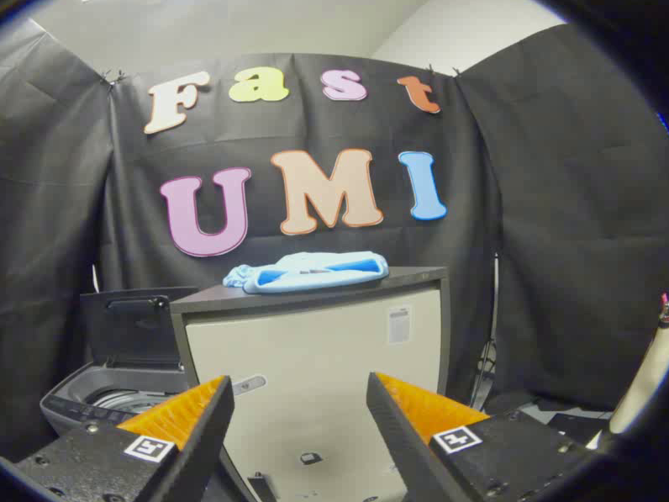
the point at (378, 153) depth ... 96 centimetres
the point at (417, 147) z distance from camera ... 101 centimetres
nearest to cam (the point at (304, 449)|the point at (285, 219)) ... the point at (304, 449)
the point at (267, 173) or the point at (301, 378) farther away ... the point at (267, 173)
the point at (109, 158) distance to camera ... 72 centimetres
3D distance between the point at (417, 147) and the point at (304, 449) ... 115 centimetres
